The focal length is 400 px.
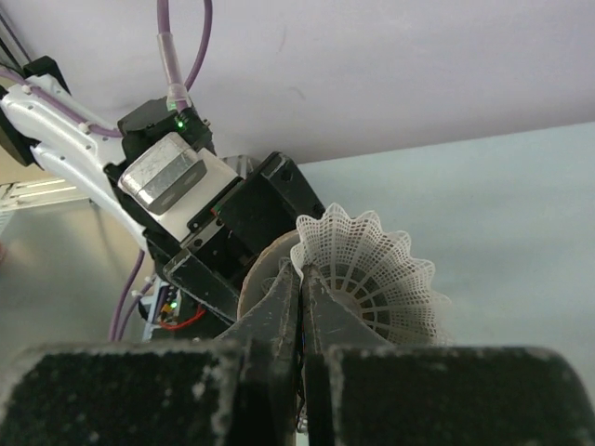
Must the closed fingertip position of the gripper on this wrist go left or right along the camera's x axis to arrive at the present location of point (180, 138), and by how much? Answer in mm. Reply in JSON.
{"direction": "left", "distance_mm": 66}

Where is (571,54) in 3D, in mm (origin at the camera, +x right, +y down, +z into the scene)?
(457, -281, 655)

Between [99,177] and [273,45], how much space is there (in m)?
0.365

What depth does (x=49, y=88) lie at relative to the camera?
44.4 centimetres

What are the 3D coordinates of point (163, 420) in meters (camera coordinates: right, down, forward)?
(-0.010, 0.015, 0.031)

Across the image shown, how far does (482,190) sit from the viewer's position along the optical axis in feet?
2.079

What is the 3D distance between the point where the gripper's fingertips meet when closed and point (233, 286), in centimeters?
12.2

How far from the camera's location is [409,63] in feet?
2.168

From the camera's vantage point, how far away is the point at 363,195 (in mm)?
667

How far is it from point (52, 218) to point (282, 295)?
31.10 inches

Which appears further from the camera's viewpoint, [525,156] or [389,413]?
[525,156]

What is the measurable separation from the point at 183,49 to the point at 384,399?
69.4cm

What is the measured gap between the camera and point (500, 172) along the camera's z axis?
653 mm

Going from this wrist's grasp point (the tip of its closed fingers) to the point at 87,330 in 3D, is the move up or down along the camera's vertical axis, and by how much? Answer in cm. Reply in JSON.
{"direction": "down", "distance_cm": 13.4}

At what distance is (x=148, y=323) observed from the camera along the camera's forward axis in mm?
556

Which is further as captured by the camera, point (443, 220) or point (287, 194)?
point (443, 220)

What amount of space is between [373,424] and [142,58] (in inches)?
28.42

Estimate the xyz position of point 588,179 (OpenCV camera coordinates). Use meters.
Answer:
(0.455, -0.067, 0.613)

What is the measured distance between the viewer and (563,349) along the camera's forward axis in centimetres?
44.8

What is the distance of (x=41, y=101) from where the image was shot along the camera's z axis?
426 millimetres

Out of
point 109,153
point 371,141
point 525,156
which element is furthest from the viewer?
point 371,141

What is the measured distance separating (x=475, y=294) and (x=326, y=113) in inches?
15.79

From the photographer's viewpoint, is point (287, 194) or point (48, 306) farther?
point (48, 306)

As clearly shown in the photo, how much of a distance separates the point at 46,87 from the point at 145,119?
22.6 cm

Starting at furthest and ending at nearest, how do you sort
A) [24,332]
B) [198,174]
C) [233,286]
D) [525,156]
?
[525,156], [24,332], [233,286], [198,174]

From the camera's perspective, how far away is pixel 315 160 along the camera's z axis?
2.625 ft

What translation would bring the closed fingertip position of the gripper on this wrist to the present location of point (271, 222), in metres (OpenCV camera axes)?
(-0.019, -0.018, 0.128)
